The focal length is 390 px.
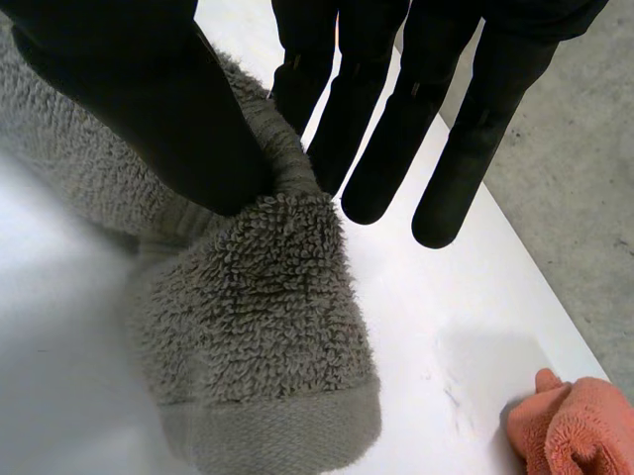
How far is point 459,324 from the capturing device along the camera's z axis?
345mm

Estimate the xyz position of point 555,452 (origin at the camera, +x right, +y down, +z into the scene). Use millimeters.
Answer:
(148, 134, 236)

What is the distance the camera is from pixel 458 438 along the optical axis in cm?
26.9

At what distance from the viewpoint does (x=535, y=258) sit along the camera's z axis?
1.937 feet

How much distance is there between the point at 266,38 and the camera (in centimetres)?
38.9

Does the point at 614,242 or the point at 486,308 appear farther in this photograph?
the point at 614,242

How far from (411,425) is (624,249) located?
1.506ft

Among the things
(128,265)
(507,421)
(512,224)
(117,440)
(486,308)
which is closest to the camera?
(117,440)

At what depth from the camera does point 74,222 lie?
172 millimetres

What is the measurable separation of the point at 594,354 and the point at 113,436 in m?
0.649

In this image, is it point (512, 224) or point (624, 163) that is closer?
point (624, 163)

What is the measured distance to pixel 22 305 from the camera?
0.476 ft

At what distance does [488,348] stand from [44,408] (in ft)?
1.124

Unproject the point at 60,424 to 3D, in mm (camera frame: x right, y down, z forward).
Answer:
(-88, 67, 135)

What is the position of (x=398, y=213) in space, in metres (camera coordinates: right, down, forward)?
(0.083, -0.020, 0.381)

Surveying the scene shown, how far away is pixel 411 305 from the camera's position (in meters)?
0.312

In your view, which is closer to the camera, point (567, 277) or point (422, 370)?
point (422, 370)

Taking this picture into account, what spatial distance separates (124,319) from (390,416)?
167 millimetres

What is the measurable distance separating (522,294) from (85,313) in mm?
486

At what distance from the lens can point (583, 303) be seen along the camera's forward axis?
1.839 ft

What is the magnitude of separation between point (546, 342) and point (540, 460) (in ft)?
0.742

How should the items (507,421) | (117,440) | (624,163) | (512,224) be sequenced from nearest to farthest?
1. (117,440)
2. (507,421)
3. (624,163)
4. (512,224)

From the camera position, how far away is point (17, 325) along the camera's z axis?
0.463 ft
